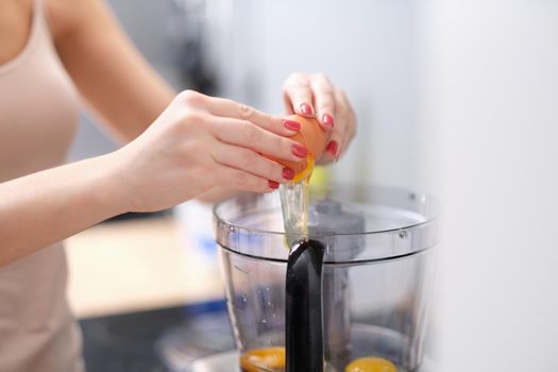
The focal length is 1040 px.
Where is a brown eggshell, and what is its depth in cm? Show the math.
Location: (306, 139)
Opposite edges: (292, 169), (316, 119)
Size in the image = sqrt((316 - 292)^2 + (169 - 119)^2) = 55 px
True size: about 4.9 cm
Depth = focal length * true size / size in the image = 1040 * 4.9 / 55 = 92.7 cm
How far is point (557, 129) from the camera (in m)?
0.849
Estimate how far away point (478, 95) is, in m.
0.867
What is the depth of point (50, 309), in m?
1.202
